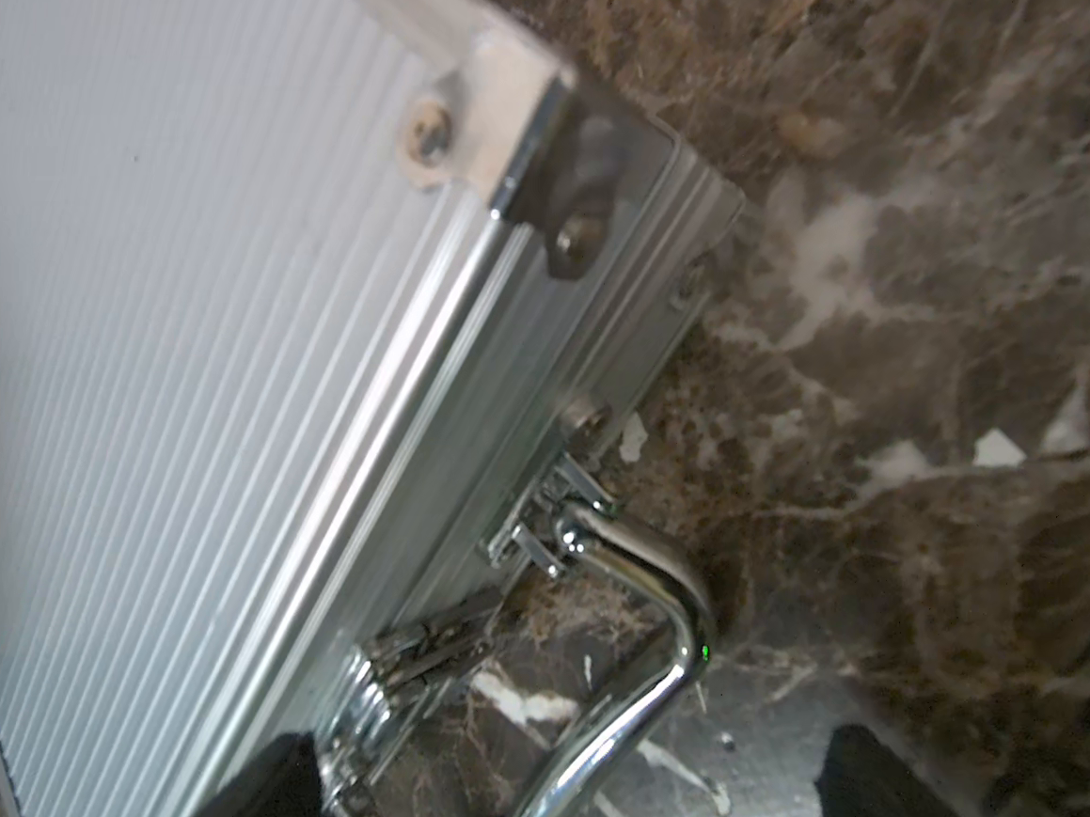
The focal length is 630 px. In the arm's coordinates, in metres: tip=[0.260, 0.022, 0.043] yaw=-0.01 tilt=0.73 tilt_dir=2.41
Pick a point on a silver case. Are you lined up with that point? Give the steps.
Silver case: at (244, 352)
Going straight down, the gripper lands at: (670, 682)
Error right in the picture ≈ -0.045 m
Error up in the picture ≈ 0.058 m
Picture right, in the arm's axes = (cos(yaw), sin(yaw)) = (cos(-0.01), sin(-0.01)) = (1.000, -0.010)
Picture up, in the arm's axes = (-sin(yaw), cos(yaw)) = (0.010, 1.000)
Move = error right × picture right + error up × picture up = -0.045 × (1.000, -0.010) + 0.058 × (0.010, 1.000) = (-0.044, 0.058) m
Target = tip + move = (0.260, 0.022) + (-0.044, 0.058) = (0.216, 0.080) m
Distance to move = √((-0.044)² + 0.058²) = 0.073 m
Lined up (within 0.02 m)? 0.073 ≥ 0.02, so no
